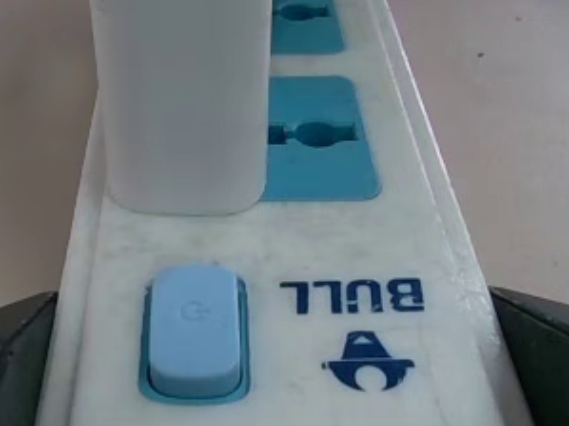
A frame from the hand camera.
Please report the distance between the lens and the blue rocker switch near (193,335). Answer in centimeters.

9.0 cm, roughly.

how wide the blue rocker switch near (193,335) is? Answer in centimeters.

I'd say 1.2 cm.

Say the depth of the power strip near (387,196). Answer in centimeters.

Around 11.3 cm.

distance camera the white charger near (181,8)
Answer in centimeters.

Around 8.9 cm.

